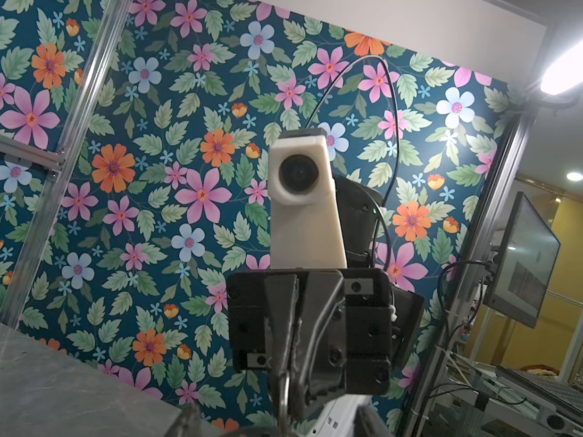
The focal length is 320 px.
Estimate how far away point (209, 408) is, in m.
0.785
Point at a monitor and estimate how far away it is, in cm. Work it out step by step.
Pixel: (528, 251)
Edge pixels: (508, 315), (539, 215)
Apparent span = √((539 − 508)² + (315 − 215)²) = 105 px
True span ≈ 20.0 cm
Depth = focal length × true span ÷ apparent span = 320 × 20.0 ÷ 105 = 61.0 cm
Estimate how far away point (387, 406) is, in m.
0.735
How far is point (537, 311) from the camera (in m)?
0.746
